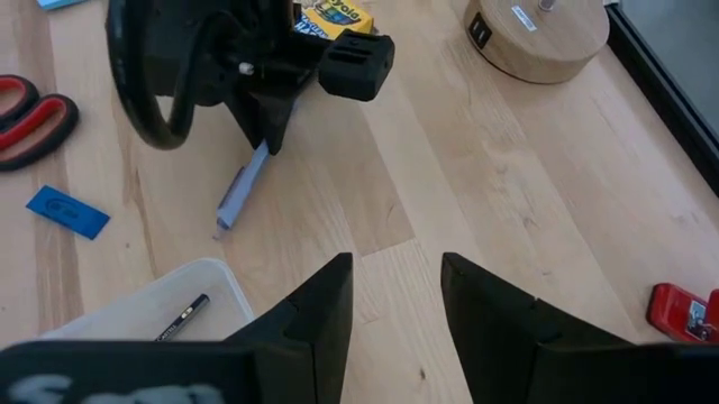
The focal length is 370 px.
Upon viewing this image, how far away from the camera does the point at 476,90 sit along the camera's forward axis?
351 millimetres

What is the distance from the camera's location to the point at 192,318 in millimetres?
241

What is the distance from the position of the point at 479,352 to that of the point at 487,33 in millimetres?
347

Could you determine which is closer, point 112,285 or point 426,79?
point 112,285

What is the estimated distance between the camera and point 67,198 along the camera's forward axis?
0.254 metres

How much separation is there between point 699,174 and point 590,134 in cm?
11.3

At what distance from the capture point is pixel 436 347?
25.8 cm

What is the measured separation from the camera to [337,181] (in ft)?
0.967

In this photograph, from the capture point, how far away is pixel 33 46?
0.301 m

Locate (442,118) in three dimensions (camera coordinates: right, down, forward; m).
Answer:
(0.074, -0.078, 0.332)

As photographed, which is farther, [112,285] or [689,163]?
[689,163]

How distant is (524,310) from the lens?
0.226 feet

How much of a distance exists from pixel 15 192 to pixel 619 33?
0.566 meters

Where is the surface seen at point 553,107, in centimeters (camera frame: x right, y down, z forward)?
(18.9, -9.5, 35.6)

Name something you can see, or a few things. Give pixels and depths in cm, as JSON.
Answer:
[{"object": "blue pen", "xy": [239, 191], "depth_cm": 26.9}]

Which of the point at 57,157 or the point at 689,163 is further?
the point at 689,163

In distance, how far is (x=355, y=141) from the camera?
311 mm

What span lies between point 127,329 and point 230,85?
16.9cm
